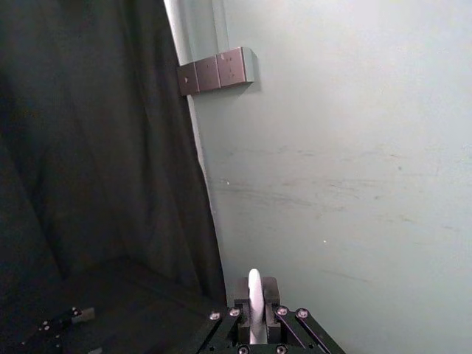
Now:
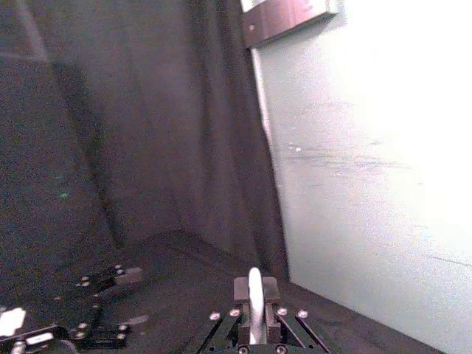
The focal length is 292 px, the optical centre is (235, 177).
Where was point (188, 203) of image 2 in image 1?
[132, 232]
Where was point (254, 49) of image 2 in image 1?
[189, 97]
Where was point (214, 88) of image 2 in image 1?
[154, 131]
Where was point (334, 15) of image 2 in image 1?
[250, 83]
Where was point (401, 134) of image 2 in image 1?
[303, 179]
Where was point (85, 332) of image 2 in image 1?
out of view
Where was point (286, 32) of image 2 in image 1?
[214, 89]
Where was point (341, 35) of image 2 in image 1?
[257, 98]
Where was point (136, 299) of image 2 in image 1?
[87, 330]
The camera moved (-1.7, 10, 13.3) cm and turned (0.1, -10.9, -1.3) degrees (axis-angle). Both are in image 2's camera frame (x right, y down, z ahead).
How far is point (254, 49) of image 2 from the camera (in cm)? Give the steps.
Same point in image 1: (189, 97)
Lens distortion: small
Without the rotation = (189, 97) rotated by (-0.1, 10.9, 1.3) degrees = (247, 98)
Shift in y = 98 − 49 = 49 px
Pixels from centre = 98 − 177 = -79 px
Depth = (focal length × move down − pixels from centre × move ahead) / shift = (292 × 10 − (-79) × 13.3) / 49 = (2920 − (-1050.7)) / 49 = 3970.7 / 49 = 81.0 cm
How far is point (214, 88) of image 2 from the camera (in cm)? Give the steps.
Same point in image 1: (154, 131)
Lens distortion: small
Without the rotation = (154, 131) rotated by (-0.1, 10.9, 1.3) degrees = (213, 132)
Shift in y = 132 − 88 = 44 px
Pixels from centre = 132 − 177 = -45 px
Depth = (focal length × move down − pixels from centre × move ahead) / shift = (292 × 10 − (-45) × 13.3) / 44 = (2920 − (-598.5)) / 44 = 3518.5 / 44 = 80.0 cm
